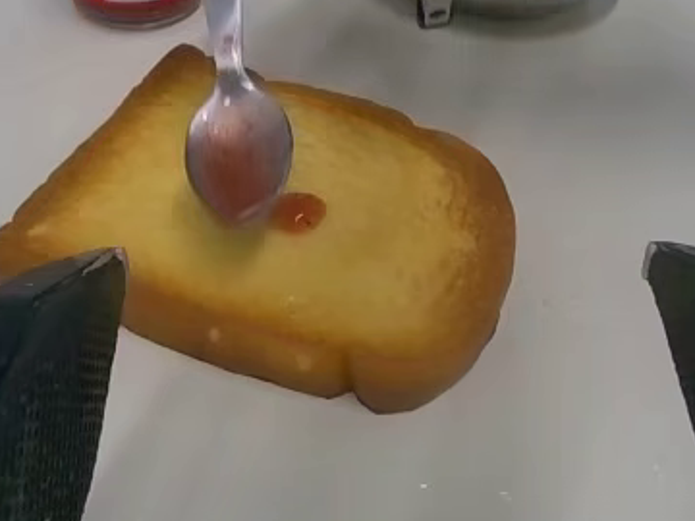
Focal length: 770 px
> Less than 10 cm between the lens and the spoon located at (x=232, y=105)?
No
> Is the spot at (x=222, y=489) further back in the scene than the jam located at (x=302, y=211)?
No
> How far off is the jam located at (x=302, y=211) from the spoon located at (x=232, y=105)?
4.2 cm
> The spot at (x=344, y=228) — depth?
23.3 cm
